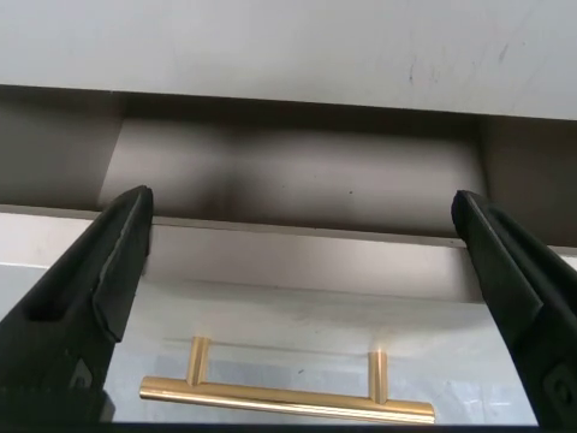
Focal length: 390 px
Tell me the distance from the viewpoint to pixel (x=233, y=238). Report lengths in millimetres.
134

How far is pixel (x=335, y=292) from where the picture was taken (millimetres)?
130

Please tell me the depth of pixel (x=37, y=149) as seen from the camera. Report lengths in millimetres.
231

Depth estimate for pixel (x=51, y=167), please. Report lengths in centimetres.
24.3

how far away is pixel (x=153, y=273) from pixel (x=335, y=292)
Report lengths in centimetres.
6.1

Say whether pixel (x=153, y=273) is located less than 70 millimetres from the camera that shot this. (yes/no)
No.

